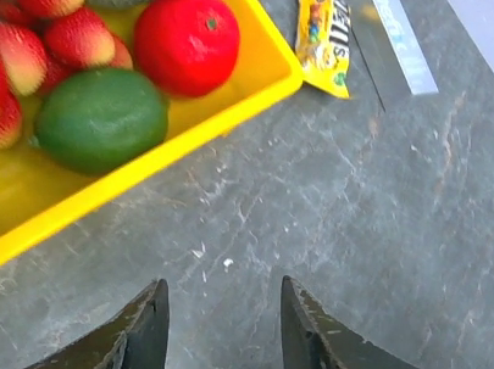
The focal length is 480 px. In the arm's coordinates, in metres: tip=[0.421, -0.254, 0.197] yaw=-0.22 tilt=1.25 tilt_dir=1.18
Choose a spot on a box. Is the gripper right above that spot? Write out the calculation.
Box: at (35, 199)
Going straight down, the gripper lands at: (99, 345)
Offset right in the image ≈ -0.049 m
Offset up in the image ≈ 0.088 m
Image right, in the arm's axes = (cos(yaw), sin(yaw)) = (cos(-0.22), sin(-0.22)) = (0.976, -0.218)
Image up, in the arm's axes = (-sin(yaw), cos(yaw)) = (0.218, 0.976)
Move = offset right · image right + offset up · image up = -0.049 · (0.976, -0.218) + 0.088 · (0.218, 0.976) = (-0.029, 0.097) m
Goal = tip + move = (0.421, -0.254) + (-0.029, 0.097) = (0.392, -0.157) m
Length of the move = √((-0.029)² + 0.097²) = 0.101 m
Lined up (within 0.02 m)? 0.101 ≥ 0.02, so no
